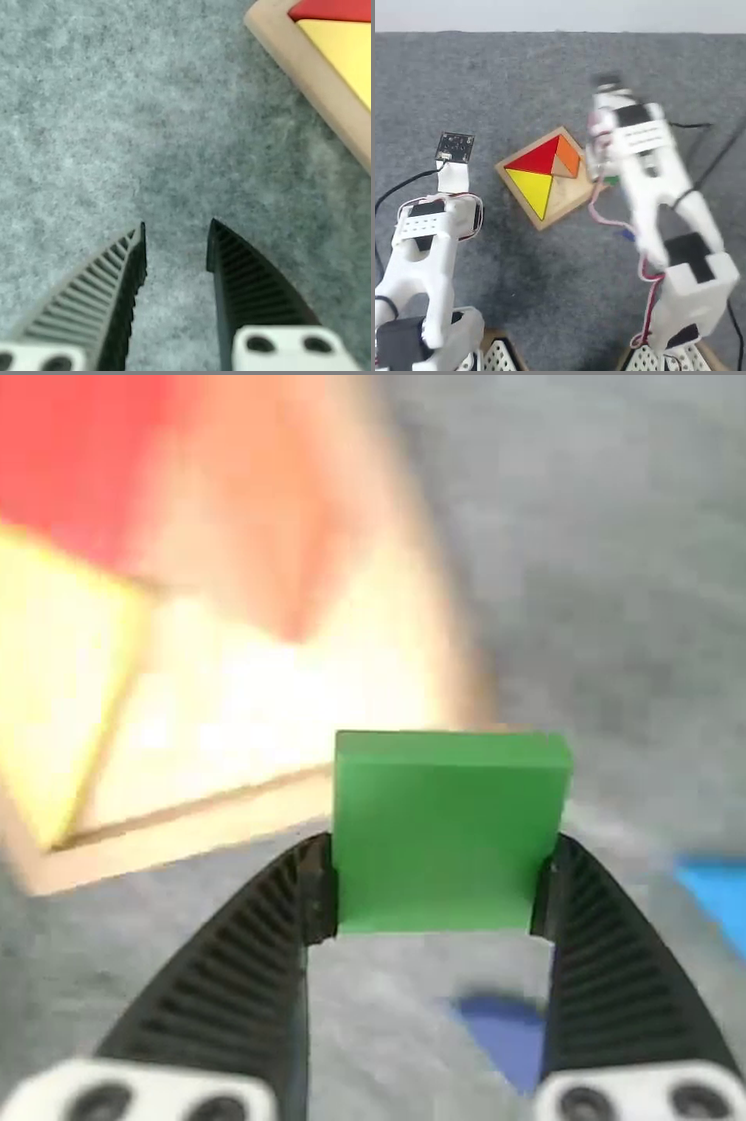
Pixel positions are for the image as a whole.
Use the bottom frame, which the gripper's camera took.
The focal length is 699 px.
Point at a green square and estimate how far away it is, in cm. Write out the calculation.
Location: (450, 826)
Endpoints: (332, 832), (556, 832)
Span in pixels = 556 - 332 = 224 px
Real span ≈ 3.7 cm
Depth = focal length · real span / span in pixels = 699 · 3.7 / 224 = 11.5 cm
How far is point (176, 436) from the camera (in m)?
0.143
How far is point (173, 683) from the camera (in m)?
0.165
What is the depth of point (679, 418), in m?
0.147
